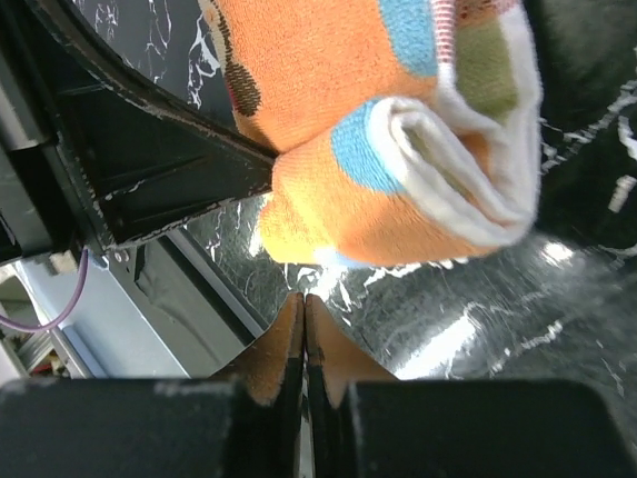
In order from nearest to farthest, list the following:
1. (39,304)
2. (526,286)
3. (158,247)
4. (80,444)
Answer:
(80,444)
(526,286)
(158,247)
(39,304)

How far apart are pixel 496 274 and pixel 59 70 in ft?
0.559

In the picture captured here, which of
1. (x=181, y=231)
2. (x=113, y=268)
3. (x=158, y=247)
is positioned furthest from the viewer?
(x=113, y=268)

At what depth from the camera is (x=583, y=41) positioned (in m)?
0.122

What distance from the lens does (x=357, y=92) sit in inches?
5.76

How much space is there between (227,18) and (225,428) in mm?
182

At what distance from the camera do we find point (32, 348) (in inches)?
79.74

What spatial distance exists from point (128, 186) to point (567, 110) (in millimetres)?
155

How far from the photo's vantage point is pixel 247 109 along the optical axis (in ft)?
0.635

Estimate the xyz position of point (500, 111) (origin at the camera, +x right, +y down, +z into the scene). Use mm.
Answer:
(50, -35, 121)

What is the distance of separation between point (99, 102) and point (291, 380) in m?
0.132

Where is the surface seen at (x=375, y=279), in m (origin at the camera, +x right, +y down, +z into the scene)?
(0.027, 0.019, 0.209)

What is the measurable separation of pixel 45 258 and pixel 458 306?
0.526 feet

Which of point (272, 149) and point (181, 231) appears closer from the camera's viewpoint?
point (272, 149)

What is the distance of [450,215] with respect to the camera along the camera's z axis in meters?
0.121

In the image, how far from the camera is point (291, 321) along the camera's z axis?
11.2 centimetres

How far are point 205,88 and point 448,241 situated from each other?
0.566 ft

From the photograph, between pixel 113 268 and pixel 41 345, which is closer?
pixel 113 268

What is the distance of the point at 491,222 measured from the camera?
4.92 inches

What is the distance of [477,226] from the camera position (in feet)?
0.401

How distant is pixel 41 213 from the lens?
14.8 cm

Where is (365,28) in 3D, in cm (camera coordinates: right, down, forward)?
(1.5, -6.7, 13.8)

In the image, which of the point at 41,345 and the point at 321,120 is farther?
the point at 41,345
